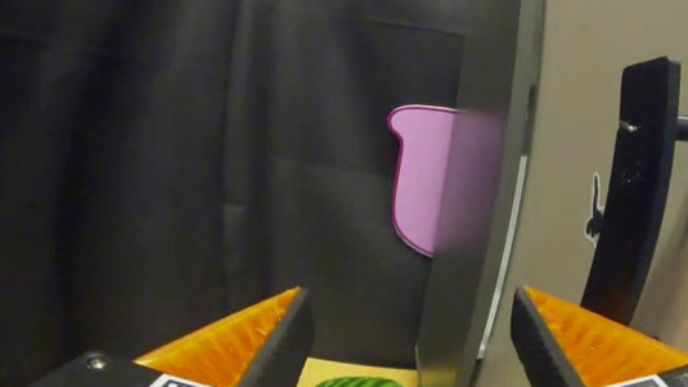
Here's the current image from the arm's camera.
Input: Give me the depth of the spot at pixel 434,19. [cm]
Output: 63.4 cm
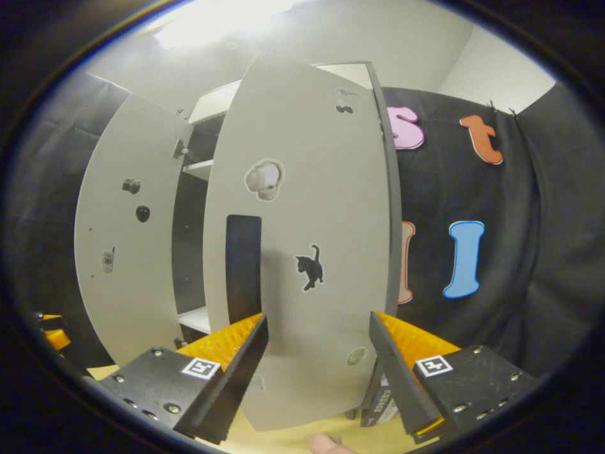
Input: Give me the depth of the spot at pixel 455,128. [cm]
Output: 53.1 cm
